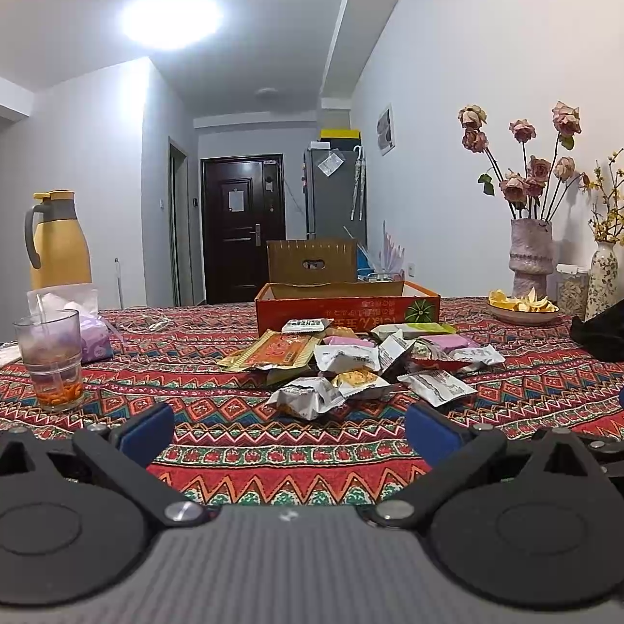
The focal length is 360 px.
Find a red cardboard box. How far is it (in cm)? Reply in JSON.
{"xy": [361, 306], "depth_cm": 61.5}
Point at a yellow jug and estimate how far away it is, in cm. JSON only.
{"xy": [57, 251], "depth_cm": 59.8}
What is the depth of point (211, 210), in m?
4.940
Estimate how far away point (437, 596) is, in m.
0.036
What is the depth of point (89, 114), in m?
2.576
